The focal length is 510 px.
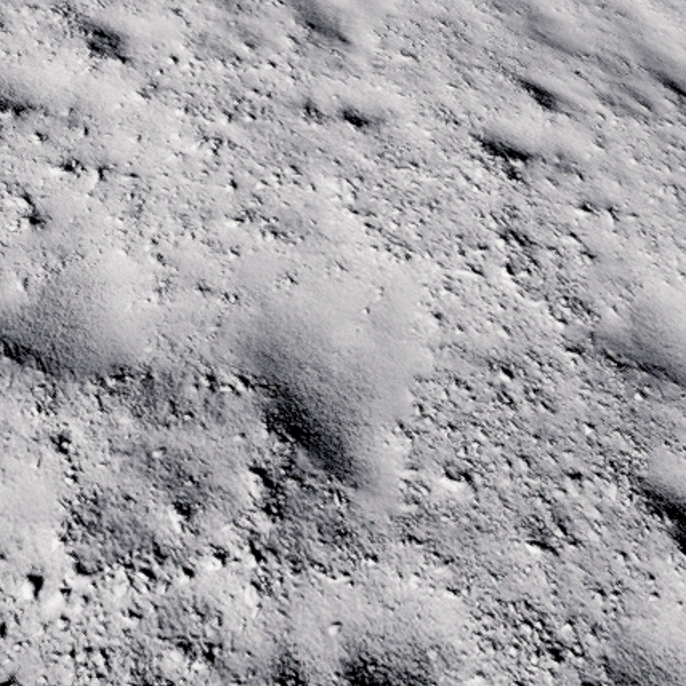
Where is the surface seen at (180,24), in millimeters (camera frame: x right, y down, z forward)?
(-1481, -2974, 4986)

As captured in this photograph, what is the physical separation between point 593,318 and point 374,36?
3.63 metres

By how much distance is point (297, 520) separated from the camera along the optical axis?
2834mm

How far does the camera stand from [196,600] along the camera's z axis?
103 inches

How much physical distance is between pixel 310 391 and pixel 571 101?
13.7ft

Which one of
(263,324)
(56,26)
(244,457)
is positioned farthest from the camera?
(56,26)

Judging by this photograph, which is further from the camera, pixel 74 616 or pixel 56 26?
pixel 56 26

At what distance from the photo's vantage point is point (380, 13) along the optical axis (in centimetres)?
538

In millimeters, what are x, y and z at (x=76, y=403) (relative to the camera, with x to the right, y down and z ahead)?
(-1497, 341, 3161)

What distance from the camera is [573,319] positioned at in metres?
3.67

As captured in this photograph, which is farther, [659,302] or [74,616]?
[659,302]

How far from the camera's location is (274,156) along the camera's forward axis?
4.27 meters

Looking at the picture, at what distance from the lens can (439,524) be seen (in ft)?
9.31

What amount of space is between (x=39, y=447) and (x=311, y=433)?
145cm

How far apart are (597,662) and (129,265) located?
3.67m

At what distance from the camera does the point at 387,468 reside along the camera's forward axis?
3.00 m

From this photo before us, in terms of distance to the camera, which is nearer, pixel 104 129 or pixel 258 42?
pixel 104 129

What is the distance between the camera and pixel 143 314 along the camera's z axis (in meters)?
3.51

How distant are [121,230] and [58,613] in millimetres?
2404

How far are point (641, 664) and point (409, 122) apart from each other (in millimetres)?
4311

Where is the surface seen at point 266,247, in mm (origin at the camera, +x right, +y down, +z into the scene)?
(-528, -696, 3827)

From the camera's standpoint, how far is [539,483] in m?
2.98

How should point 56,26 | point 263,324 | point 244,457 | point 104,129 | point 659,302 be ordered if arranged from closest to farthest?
point 244,457 → point 263,324 → point 659,302 → point 104,129 → point 56,26
